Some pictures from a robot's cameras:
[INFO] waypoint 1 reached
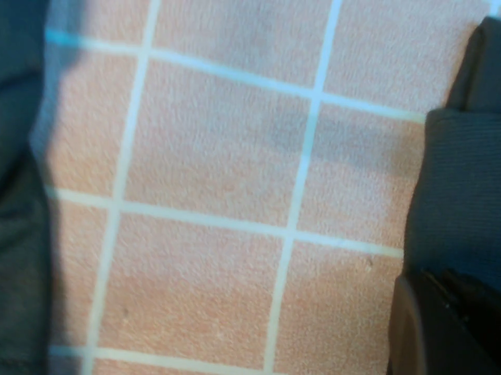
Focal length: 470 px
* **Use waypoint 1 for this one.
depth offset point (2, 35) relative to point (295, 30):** -0.020 m.
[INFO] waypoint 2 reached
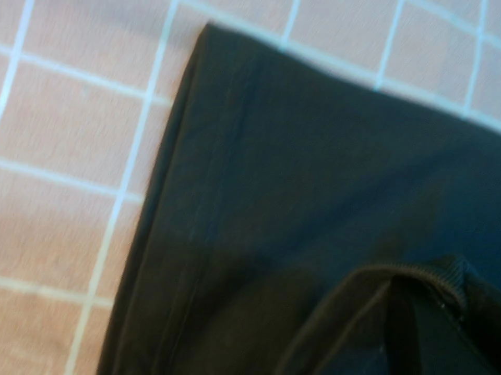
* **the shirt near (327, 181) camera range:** 0.215 m.
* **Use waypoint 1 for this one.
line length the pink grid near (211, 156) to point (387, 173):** 0.051 m.
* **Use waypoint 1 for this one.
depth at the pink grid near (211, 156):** 0.130 m.
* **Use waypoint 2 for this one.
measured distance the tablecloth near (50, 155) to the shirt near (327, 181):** 0.116 m.
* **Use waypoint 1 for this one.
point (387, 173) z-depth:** 0.136 m.
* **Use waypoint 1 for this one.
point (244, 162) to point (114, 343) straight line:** 0.060 m.
